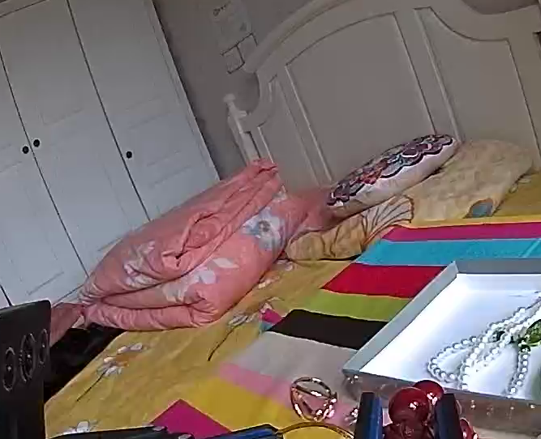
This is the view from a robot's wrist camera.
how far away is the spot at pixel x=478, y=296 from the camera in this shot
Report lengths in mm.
419 mm.
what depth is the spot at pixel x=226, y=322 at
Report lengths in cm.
119.8 cm.
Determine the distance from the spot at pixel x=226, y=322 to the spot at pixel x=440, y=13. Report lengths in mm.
988 mm.
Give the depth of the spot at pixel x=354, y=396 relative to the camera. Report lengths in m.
0.369 m.
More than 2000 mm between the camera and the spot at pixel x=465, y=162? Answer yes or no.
No.
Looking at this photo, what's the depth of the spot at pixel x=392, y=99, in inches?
59.0 in.
